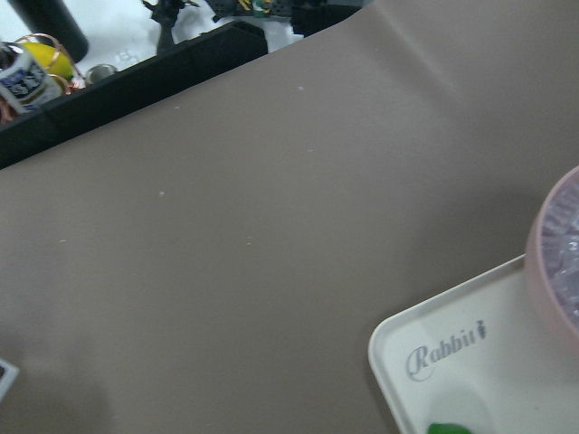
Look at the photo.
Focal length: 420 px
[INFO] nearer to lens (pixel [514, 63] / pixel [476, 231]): pixel [476, 231]
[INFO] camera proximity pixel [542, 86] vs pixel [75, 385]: pixel [75, 385]
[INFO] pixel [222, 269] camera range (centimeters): 44.8
